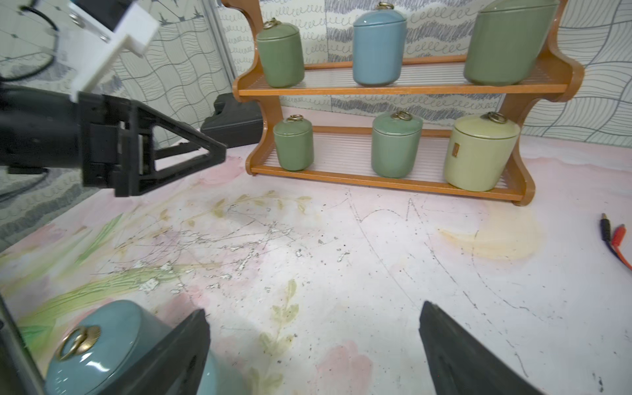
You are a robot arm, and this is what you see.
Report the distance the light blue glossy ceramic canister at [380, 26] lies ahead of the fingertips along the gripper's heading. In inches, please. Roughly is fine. approximately 11 in
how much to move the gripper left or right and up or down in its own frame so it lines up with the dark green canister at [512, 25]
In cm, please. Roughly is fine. right by 22 cm / up by 13 cm
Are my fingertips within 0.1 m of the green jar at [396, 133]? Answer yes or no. no
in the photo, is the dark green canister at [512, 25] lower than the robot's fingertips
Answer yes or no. no
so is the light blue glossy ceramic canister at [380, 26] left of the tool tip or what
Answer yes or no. no
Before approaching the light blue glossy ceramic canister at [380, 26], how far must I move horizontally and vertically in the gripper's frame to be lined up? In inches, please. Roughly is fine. right by 3 in / up by 6 in
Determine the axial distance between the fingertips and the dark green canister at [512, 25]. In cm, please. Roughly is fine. approximately 24 cm
